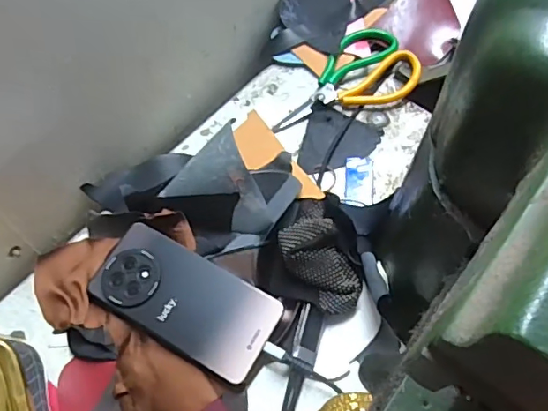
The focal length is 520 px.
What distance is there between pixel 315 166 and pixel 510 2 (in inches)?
12.45

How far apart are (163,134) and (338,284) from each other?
0.27 m

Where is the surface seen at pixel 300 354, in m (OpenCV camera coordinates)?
(0.022, 0.123, 0.428)

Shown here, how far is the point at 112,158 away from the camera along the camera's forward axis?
1.737 ft

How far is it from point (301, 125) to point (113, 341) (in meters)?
0.29

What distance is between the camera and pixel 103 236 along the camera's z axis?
1.628 ft

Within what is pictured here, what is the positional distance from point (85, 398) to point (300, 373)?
17.8 cm

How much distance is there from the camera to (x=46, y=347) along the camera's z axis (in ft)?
1.47

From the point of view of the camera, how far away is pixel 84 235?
50.4 cm

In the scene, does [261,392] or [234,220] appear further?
[234,220]

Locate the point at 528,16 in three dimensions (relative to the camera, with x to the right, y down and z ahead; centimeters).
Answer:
(11.1, -8.2, 22.6)

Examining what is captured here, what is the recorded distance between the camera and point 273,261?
1.523 ft

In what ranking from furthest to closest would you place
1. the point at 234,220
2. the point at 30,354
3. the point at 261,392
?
1. the point at 234,220
2. the point at 261,392
3. the point at 30,354

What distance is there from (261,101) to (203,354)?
29.4 cm

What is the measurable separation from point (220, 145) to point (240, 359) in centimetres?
18.7

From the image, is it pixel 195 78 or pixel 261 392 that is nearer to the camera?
pixel 261 392

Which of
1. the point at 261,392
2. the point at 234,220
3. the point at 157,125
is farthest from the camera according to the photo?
the point at 157,125

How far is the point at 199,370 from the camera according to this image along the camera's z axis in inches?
16.90

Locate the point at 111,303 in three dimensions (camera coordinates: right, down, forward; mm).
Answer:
(-140, 85, 447)

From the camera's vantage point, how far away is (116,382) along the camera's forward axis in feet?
1.40

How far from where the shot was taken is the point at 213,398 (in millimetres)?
423

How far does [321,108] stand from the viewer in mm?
574

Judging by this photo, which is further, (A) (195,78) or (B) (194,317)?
(A) (195,78)
